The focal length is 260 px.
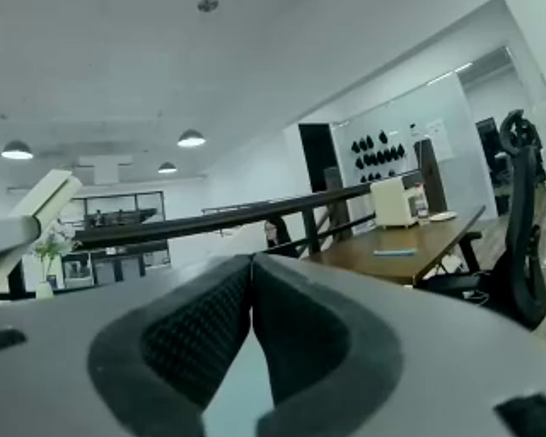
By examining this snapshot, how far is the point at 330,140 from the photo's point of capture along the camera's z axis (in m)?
4.67

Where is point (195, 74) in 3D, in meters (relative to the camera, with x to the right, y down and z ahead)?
(-1.323, -2.366, 3.698)

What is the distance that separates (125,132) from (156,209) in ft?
6.59

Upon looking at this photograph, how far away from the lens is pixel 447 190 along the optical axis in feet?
12.04

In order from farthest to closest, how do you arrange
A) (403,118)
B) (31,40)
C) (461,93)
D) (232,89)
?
(232,89) > (403,118) > (461,93) > (31,40)

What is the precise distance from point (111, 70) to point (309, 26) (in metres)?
3.08

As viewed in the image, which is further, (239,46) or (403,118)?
(403,118)

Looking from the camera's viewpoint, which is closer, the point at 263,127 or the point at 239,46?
the point at 239,46

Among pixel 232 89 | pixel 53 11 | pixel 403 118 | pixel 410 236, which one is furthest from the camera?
pixel 232 89

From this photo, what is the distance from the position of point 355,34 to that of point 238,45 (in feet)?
6.21

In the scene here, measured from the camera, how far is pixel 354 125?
4.71m

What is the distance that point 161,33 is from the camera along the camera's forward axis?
2.57 metres

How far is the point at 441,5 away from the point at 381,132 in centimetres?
285.2

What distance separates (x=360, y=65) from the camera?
92.62 inches

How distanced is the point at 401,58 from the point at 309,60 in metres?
1.25

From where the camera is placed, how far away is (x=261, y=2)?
2.44 meters

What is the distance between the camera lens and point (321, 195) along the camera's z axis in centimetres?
145.2

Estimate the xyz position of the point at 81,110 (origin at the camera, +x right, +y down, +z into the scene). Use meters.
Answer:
(-3.615, -1.776, 3.737)

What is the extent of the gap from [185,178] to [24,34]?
4783mm

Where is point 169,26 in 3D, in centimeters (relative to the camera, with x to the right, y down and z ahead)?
(-135.1, -239.0, 249.0)

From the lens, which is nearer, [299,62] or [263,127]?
[299,62]

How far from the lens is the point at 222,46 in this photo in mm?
3184

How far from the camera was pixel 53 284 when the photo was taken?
603.0 cm
